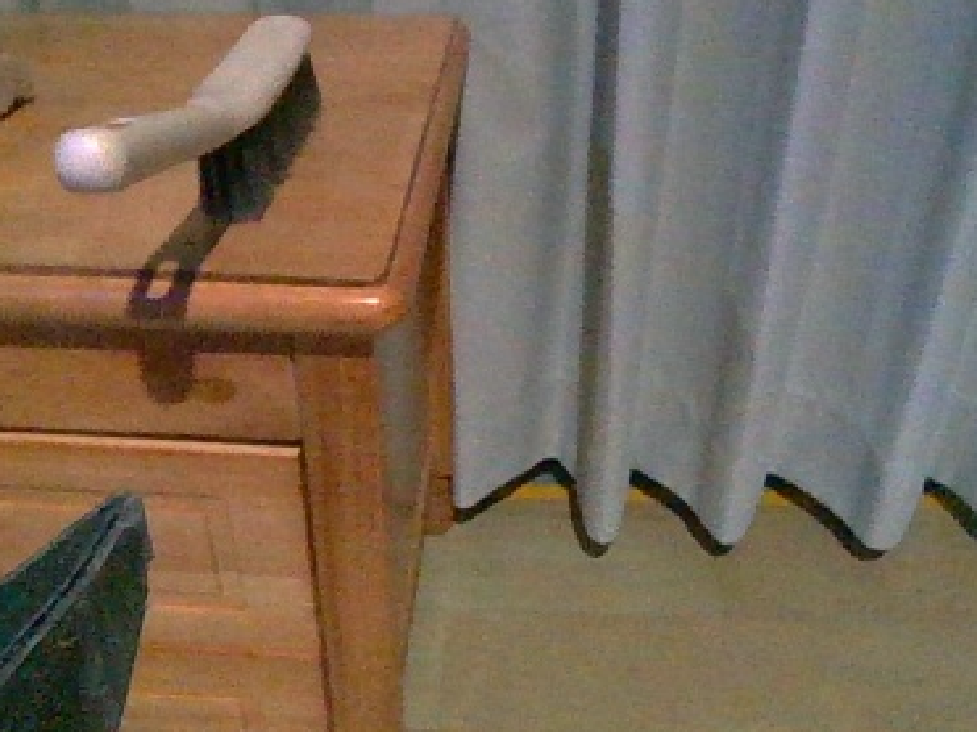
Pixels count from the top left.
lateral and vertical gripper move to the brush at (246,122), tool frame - 0.116 m to the left / 0.100 m down
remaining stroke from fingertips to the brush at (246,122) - 0.378 m
